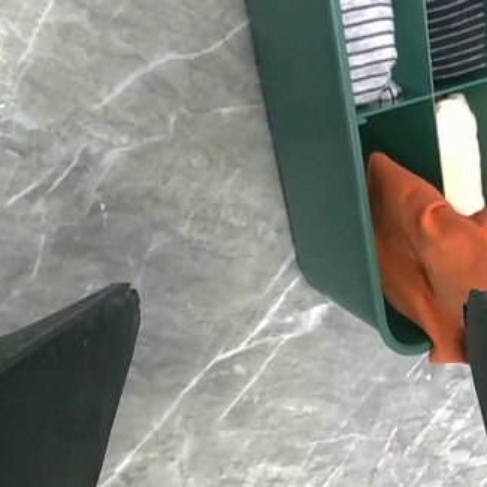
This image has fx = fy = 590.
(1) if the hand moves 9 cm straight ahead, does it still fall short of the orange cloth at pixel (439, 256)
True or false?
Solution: False
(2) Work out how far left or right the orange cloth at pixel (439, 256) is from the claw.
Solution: Right by 0.051 m
